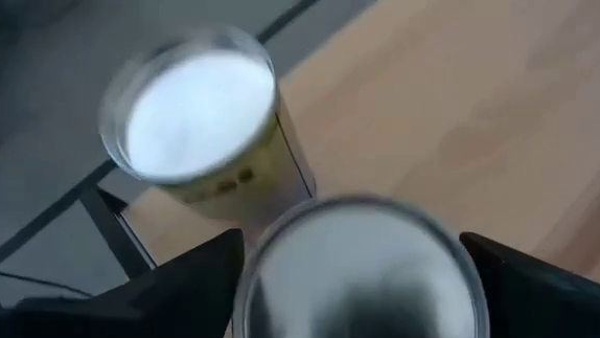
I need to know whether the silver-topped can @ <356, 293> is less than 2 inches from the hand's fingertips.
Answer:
yes
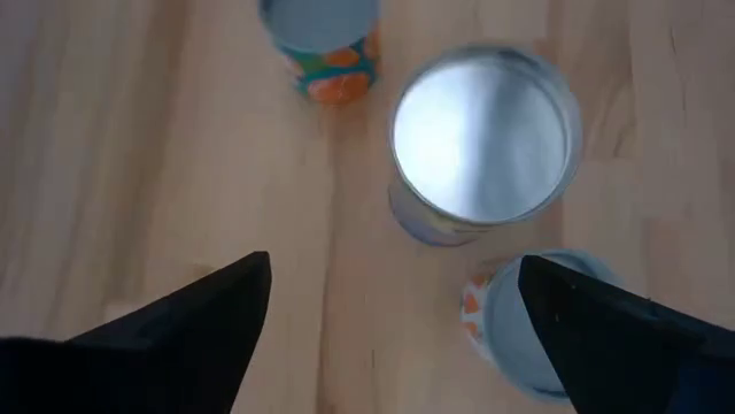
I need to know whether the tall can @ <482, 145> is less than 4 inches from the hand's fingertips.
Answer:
yes
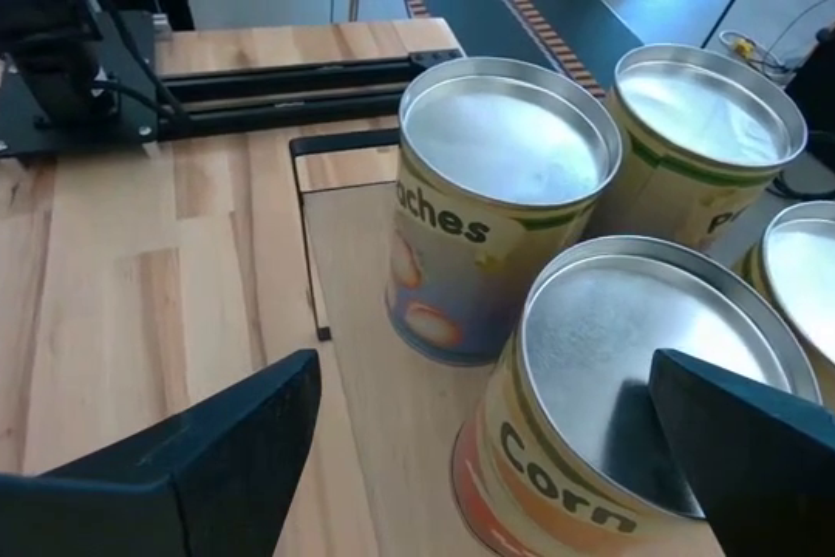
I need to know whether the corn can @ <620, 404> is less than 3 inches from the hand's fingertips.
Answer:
yes
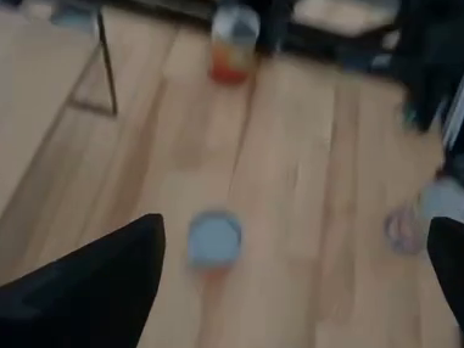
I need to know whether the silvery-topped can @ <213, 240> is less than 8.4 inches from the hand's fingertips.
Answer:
no
